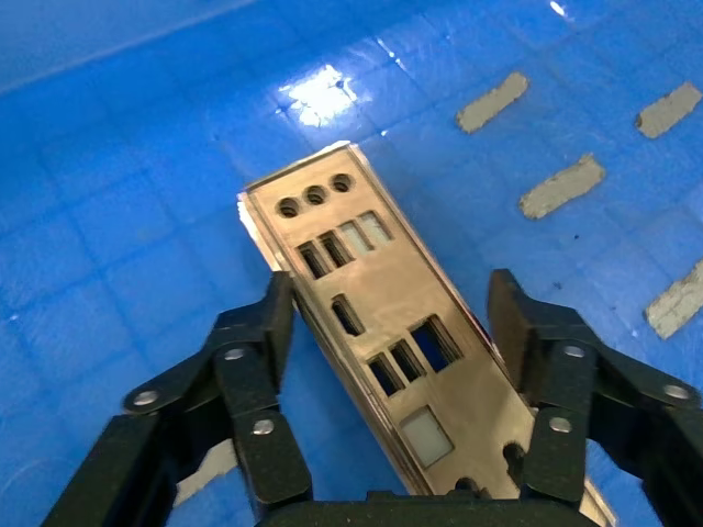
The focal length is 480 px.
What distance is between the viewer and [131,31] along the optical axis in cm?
20.4

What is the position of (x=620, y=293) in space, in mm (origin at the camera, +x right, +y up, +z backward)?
(104, -12, -182)

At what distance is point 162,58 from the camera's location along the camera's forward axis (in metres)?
0.204

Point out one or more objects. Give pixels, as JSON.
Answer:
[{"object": "plate", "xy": [386, 329]}]

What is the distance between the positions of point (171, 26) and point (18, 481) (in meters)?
0.183

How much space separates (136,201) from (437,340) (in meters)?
0.120

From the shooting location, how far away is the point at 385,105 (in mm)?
206

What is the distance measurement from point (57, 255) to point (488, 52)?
20.2cm

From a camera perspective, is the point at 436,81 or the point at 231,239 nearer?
the point at 231,239

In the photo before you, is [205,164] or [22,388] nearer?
[22,388]

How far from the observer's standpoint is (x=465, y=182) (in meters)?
0.195

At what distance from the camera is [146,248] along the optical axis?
17.1cm

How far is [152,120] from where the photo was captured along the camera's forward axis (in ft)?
0.630

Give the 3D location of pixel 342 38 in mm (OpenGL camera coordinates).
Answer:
(-4, 102, -218)

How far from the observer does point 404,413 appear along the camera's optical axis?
143 mm

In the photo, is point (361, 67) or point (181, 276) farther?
point (361, 67)

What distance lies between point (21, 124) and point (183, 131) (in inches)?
2.43

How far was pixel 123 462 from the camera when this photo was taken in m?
0.086
